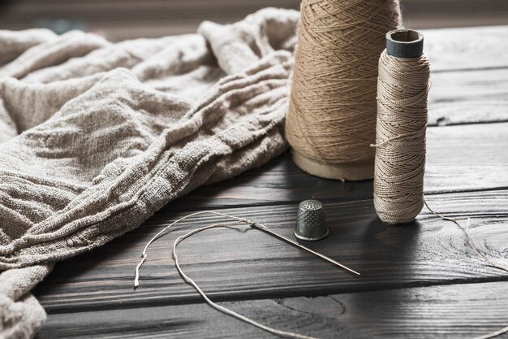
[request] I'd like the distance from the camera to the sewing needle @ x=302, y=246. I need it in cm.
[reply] about 56.6cm
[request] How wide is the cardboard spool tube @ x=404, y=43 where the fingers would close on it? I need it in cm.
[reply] about 1.9cm
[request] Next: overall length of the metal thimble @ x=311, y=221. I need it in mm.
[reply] about 22mm
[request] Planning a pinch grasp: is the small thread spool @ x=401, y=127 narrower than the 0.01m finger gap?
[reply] no
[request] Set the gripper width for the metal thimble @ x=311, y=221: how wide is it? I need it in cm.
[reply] about 1.5cm
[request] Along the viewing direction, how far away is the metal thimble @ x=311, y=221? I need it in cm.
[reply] about 56.9cm
